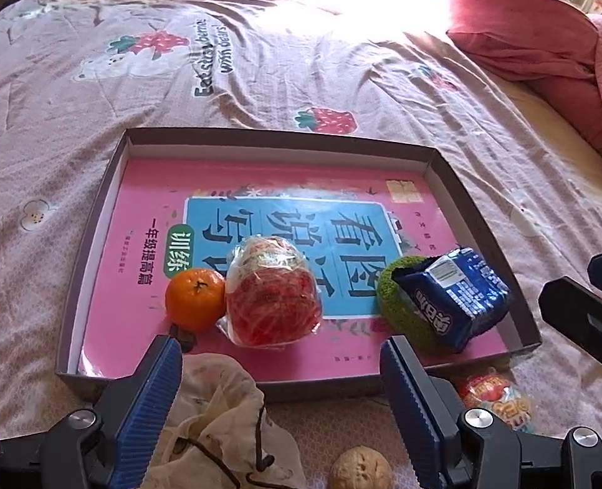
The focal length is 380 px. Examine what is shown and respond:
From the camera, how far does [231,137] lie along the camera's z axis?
1.064 feet

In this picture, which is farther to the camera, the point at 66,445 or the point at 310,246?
the point at 310,246

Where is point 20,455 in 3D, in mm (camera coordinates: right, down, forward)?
(-61, 47, 58)

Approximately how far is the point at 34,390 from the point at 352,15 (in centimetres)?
82.3

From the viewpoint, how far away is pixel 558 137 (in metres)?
0.56

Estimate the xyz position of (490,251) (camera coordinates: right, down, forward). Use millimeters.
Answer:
(154, 6, 287)

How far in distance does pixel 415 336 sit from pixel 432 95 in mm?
410

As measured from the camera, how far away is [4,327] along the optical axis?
0.19 metres

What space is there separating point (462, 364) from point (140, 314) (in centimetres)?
19.6

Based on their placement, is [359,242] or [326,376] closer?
[326,376]

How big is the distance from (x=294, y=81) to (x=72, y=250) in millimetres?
342

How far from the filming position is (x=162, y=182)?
0.30 meters

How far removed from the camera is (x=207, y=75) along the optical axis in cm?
42.9

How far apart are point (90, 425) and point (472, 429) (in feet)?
0.27

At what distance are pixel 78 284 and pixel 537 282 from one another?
364 mm

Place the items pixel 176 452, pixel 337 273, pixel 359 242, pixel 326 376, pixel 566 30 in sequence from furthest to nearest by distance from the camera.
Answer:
pixel 566 30 > pixel 359 242 > pixel 337 273 > pixel 326 376 > pixel 176 452

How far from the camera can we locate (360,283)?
0.883 feet

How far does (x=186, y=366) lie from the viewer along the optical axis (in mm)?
164

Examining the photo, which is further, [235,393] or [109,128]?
[109,128]

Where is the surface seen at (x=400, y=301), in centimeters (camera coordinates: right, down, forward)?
(6.4, 3.7, 23.8)

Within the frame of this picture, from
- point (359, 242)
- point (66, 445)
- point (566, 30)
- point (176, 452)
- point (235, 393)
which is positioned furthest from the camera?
point (566, 30)

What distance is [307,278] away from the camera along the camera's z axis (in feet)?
0.67

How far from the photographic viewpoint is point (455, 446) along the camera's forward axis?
0.07 metres
